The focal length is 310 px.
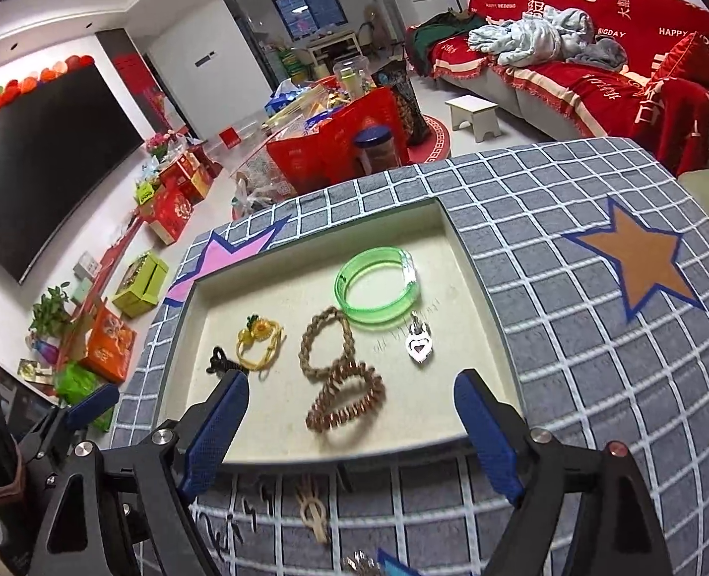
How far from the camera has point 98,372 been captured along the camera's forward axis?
3.550ft

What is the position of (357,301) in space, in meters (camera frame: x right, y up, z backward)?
(0.003, -0.012, -0.267)

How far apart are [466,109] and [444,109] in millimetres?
652

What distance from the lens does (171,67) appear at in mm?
3039

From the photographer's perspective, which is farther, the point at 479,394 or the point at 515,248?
the point at 515,248

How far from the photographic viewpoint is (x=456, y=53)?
1465mm

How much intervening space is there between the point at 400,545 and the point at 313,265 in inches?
10.40

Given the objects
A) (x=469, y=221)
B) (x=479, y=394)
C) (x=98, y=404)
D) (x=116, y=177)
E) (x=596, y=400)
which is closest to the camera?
(x=479, y=394)

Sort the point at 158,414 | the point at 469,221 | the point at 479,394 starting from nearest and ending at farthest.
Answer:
1. the point at 479,394
2. the point at 158,414
3. the point at 469,221

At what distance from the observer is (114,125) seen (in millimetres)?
1767

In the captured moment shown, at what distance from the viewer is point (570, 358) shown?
0.17 meters

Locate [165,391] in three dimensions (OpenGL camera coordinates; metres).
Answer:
(-0.182, -0.099, -0.241)

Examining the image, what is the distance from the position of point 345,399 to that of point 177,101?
5.10 metres

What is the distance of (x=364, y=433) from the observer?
0.626 feet

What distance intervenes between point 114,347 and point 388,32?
602.4 centimetres

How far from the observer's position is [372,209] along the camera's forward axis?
361mm

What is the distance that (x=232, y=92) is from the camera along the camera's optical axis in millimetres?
3608

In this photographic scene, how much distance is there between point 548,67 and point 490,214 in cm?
118.3

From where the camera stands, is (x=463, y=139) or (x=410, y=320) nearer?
(x=410, y=320)

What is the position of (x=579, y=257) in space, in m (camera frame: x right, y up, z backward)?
(0.199, 0.028, -0.215)

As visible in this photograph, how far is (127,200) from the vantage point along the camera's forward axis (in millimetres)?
1999

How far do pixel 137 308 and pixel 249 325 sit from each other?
1.69 m

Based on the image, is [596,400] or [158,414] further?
[158,414]
